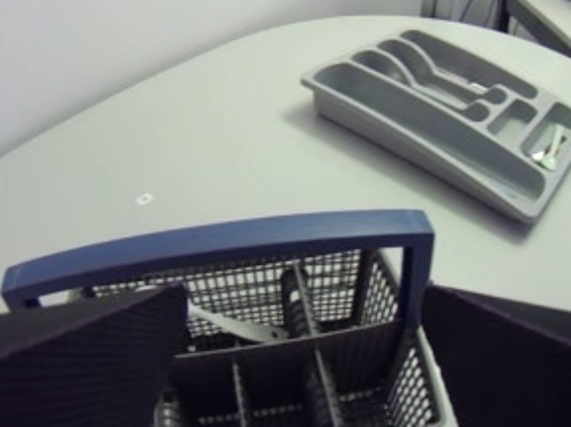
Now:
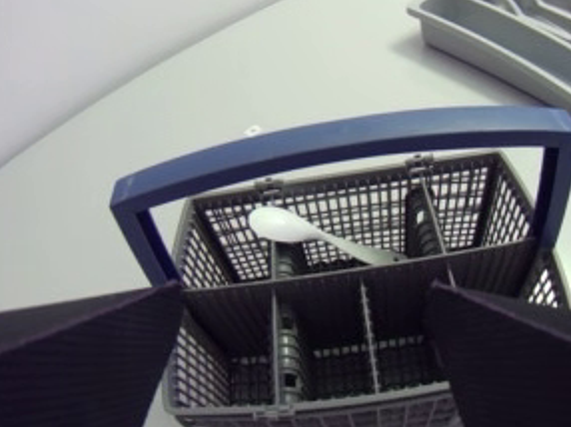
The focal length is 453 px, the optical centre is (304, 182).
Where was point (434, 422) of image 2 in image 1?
out of view
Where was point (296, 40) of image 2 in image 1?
[192, 105]
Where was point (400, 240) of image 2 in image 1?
[278, 314]
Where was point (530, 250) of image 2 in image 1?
[396, 330]
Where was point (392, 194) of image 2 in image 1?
[267, 274]
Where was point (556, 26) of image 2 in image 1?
[448, 95]
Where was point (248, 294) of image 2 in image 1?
hidden
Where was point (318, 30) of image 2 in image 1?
[214, 95]
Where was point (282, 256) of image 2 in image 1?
hidden
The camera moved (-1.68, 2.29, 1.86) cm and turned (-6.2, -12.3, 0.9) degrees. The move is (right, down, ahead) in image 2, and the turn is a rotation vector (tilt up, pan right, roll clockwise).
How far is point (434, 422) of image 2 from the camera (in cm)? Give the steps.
Same point in image 1: out of view, so can't triangulate
Depth: about 25.0 cm
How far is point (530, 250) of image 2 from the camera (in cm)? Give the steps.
Same point in image 1: (396, 330)
Lens distortion: too large to triangulate
Depth: about 24.1 cm
